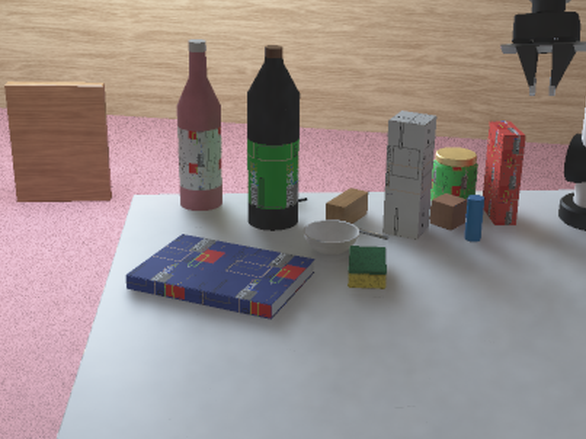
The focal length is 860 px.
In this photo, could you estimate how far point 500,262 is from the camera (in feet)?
4.536

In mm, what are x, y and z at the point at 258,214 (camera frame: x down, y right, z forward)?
(-9, -59, 1491)

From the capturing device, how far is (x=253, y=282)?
126.8cm

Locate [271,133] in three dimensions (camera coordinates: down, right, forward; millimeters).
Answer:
(-143, -36, 1425)

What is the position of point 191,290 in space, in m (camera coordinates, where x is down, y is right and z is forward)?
(0.100, -0.143, 1.253)

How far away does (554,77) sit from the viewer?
1155 mm

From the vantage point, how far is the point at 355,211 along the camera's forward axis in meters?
1.522

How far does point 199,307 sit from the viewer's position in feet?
4.095

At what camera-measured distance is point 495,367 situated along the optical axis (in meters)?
1.100

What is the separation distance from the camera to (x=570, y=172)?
4.905ft

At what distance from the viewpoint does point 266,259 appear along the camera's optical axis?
133.9 cm

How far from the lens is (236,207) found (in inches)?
62.66

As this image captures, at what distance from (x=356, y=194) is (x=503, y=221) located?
0.885 ft
